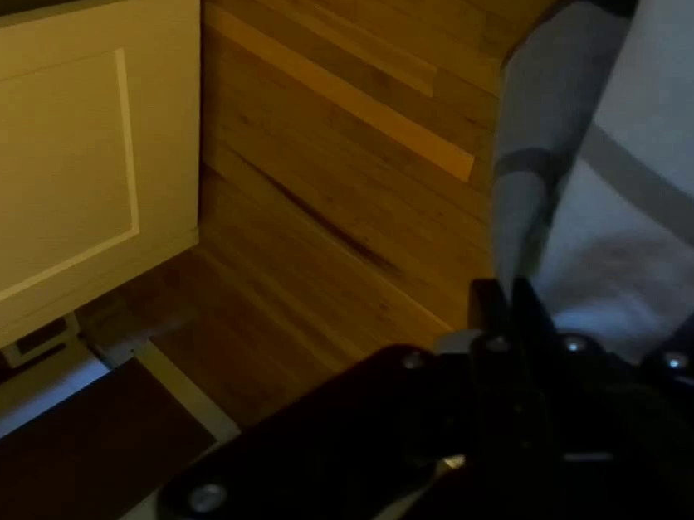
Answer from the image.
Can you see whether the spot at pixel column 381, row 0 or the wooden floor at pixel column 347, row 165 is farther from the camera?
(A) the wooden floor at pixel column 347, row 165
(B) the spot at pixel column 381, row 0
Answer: A
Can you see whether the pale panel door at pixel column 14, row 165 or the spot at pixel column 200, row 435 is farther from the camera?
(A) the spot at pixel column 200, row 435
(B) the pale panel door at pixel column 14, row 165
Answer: A
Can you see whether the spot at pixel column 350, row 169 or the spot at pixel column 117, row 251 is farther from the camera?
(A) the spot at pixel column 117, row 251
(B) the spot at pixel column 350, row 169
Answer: A
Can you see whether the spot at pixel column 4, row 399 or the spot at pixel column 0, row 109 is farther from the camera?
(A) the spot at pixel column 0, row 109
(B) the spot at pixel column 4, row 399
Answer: B
